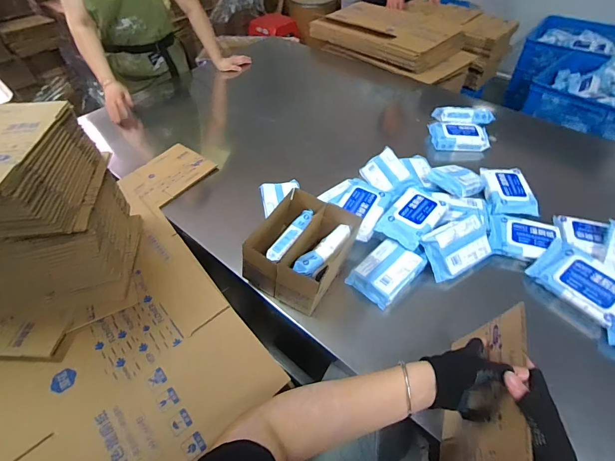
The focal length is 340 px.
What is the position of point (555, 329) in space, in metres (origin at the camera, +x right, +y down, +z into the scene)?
(0.528, 0.210, 0.722)

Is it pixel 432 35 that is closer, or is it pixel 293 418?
pixel 293 418

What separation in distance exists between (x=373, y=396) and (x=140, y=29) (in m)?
1.519

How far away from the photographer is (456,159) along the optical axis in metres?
1.092

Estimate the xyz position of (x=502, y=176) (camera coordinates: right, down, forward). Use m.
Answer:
(0.533, -0.148, 0.924)

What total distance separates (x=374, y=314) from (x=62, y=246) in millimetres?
582

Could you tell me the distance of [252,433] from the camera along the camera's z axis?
37.1cm

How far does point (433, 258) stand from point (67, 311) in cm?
71.4

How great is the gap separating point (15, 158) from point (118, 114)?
3.112ft

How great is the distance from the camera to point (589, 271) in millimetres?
697

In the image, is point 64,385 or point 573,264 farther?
point 573,264

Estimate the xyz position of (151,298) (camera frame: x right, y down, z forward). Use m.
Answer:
(-0.287, 0.124, 0.623)

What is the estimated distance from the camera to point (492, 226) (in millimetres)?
831

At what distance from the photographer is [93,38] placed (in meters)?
1.238

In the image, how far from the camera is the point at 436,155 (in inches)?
42.59

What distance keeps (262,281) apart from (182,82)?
1.271m

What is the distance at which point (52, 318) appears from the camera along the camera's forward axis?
574 mm

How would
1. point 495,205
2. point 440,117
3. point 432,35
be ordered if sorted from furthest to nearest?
point 432,35 > point 440,117 > point 495,205

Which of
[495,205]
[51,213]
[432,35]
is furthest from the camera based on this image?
[432,35]

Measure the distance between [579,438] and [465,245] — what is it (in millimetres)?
396

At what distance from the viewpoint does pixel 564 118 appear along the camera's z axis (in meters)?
2.034

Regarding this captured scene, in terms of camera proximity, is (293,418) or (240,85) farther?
(240,85)

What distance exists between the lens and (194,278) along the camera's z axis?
640mm
